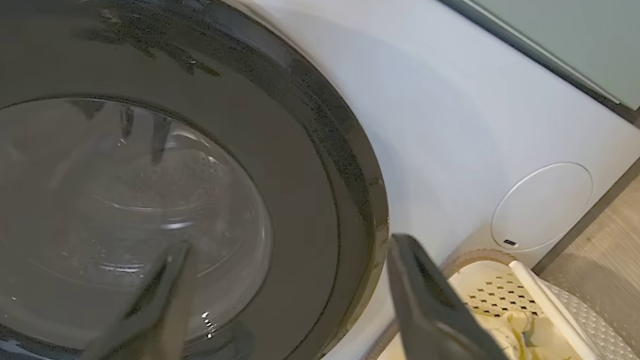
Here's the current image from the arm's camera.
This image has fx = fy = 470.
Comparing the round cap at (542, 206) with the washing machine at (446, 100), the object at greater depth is the round cap.
